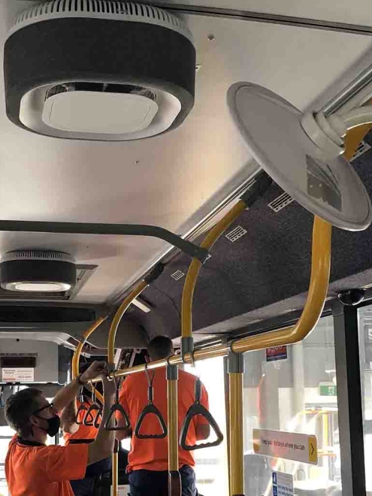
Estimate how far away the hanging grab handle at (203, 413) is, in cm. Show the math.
Edges: (195, 380), (220, 443)
True size ≈ 27.8 cm
Apparent size = √((220 − 195)² + (443 − 380)²) = 68 px
Focal length ≈ 820 px
Distance = focal length × true size ÷ apparent size = 820 × 27.8 ÷ 68 = 335.2 cm
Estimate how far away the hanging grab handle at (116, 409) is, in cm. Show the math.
Edges: (119, 379), (117, 431)
True size ≈ 29.7 cm
Apparent size = √((119 − 117)² + (431 − 379)²) = 52 px
Distance = focal length × true size ÷ apparent size = 820 × 29.7 ÷ 52 = 468.3 cm
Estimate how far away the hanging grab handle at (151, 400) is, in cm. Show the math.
Edges: (151, 371), (150, 439)
True size ≈ 34.9 cm
Apparent size = √((151 − 150)² + (439 − 371)²) = 68 px
Distance = focal length × true size ÷ apparent size = 820 × 34.9 ÷ 68 = 420.9 cm
